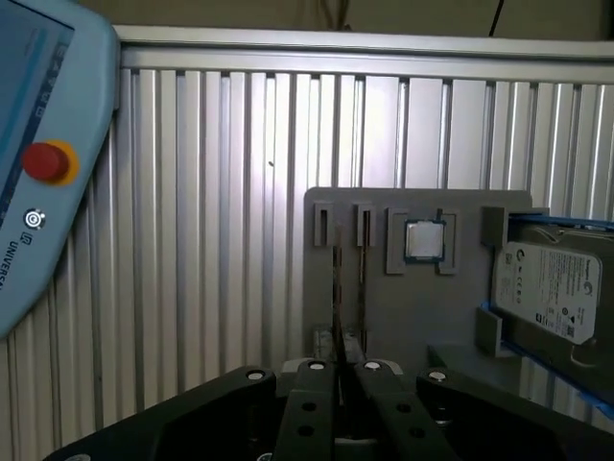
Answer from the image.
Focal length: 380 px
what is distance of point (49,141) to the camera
About 0.302 meters from the camera.
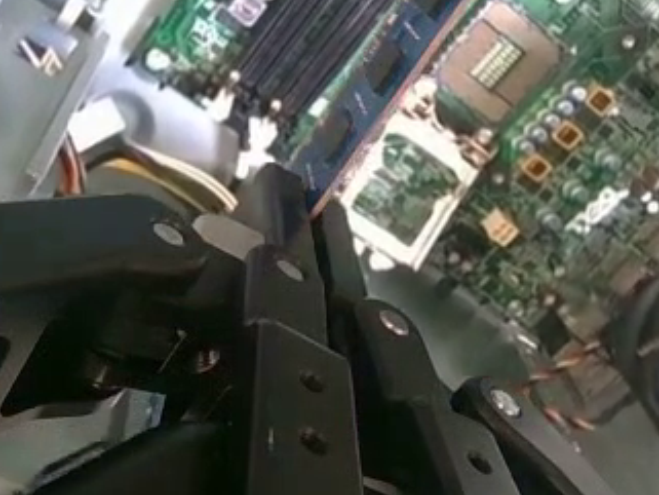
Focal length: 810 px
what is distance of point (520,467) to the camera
About 0.107 meters from the camera.
